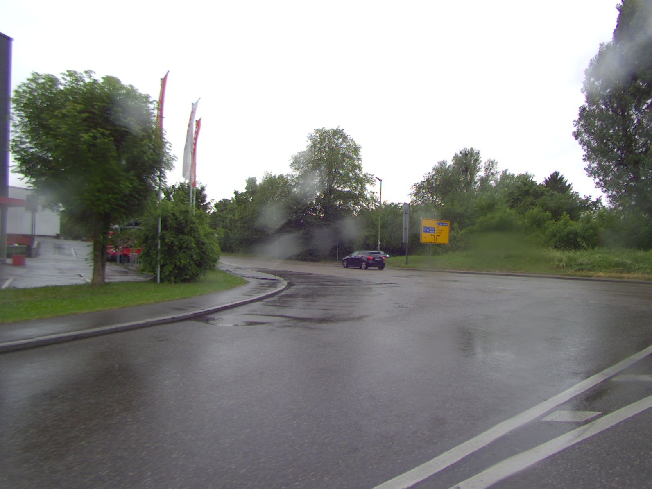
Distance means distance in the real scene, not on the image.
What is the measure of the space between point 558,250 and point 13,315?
2845cm

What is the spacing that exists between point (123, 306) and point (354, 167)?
134ft

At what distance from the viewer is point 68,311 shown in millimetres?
7464

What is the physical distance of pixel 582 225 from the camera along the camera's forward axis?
93.5 ft

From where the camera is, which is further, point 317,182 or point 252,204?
point 252,204

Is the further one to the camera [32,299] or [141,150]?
[141,150]

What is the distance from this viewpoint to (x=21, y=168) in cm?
1105

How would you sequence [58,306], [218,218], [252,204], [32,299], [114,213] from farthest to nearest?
[218,218] > [252,204] > [114,213] > [32,299] > [58,306]

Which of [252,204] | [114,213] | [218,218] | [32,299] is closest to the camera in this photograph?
[32,299]

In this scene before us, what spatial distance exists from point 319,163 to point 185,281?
3296 centimetres

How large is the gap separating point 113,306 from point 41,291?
13.1 feet

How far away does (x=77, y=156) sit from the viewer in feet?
34.9

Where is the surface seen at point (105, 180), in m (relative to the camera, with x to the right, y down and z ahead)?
(-5.93, -1.64, 10.88)

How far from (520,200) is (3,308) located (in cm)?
6065

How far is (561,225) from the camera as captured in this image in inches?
1248

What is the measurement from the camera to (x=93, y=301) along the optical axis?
9.01 meters

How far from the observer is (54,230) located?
6044 centimetres

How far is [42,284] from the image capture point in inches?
471

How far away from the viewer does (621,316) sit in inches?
338

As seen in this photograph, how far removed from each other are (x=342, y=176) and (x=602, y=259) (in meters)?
28.5

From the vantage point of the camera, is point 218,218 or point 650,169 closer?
point 650,169

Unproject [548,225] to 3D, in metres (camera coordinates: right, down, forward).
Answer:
(17.73, -1.49, 32.00)

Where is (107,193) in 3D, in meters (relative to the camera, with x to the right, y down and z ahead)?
(-5.95, -1.35, 11.06)
